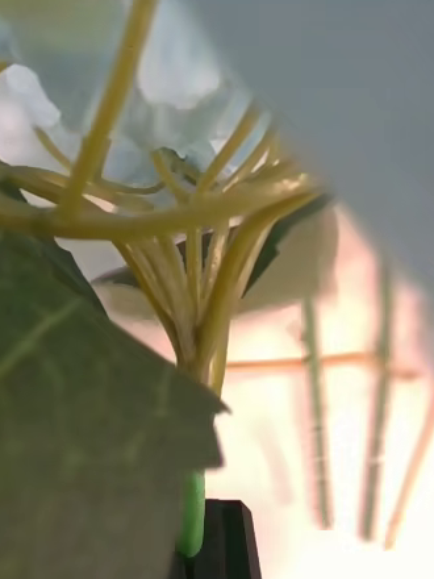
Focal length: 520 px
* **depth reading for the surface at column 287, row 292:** 10.0 inches.
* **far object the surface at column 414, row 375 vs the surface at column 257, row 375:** The surface at column 414, row 375.
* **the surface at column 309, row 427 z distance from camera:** 10.8 inches.
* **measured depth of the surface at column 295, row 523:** 11.1 inches.
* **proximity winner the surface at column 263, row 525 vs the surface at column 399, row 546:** The surface at column 263, row 525.
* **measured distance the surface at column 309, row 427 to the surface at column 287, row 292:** 2.9 inches.
